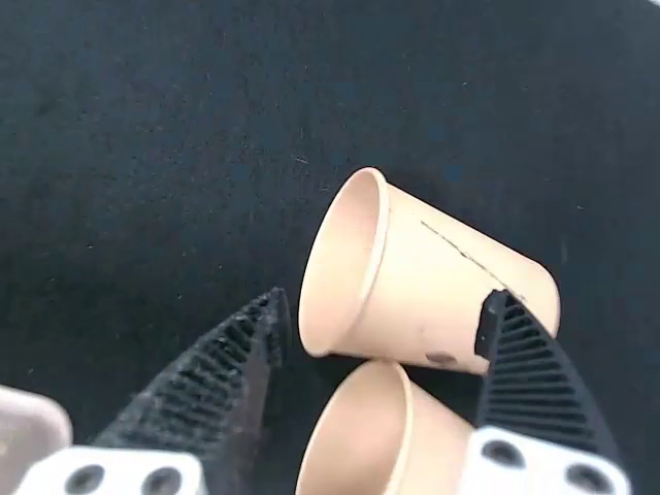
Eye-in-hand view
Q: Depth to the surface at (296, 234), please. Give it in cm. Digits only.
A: 21.9
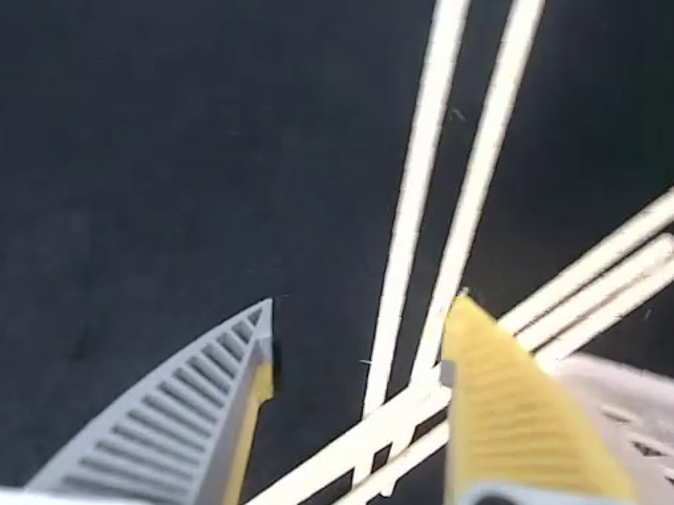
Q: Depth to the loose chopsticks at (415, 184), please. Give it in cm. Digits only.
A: 19.2
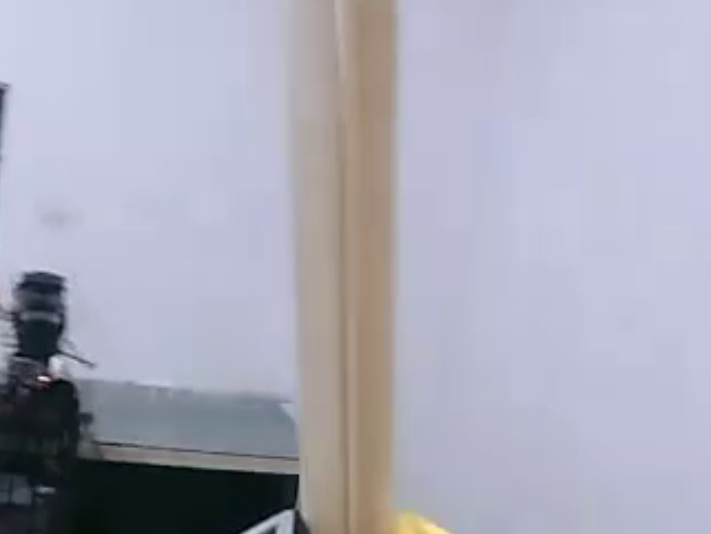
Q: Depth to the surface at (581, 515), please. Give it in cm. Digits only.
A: 131.3
